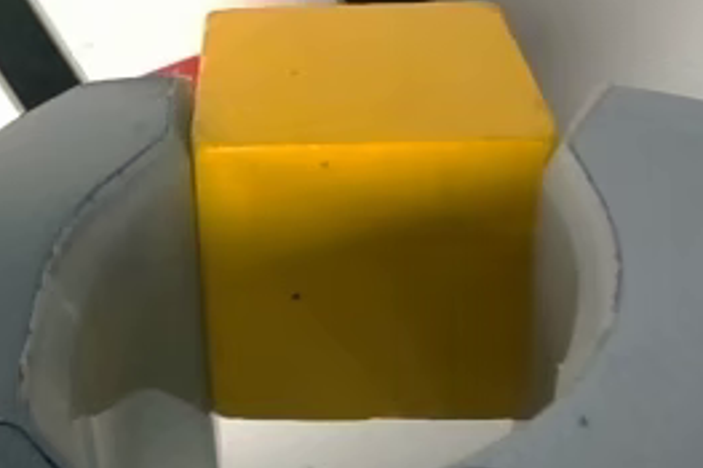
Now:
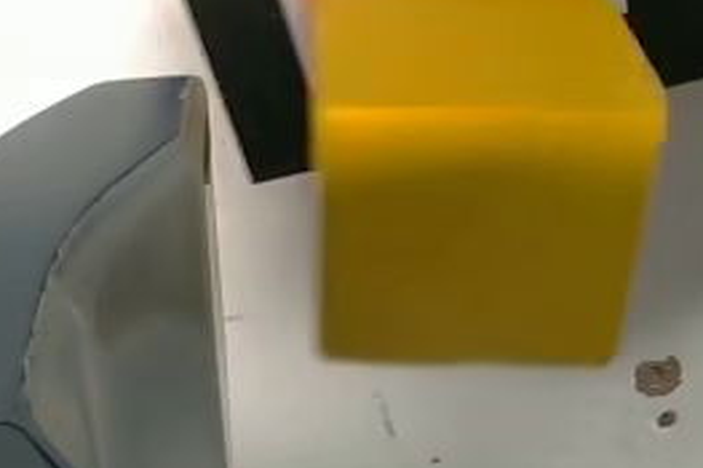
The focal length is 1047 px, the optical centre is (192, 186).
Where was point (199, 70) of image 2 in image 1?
hidden
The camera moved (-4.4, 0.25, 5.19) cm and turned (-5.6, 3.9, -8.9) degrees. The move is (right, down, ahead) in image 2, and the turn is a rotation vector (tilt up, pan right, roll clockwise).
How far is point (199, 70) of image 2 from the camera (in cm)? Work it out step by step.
In image 1: hidden, so can't triangulate
Depth ~ 21.0 cm
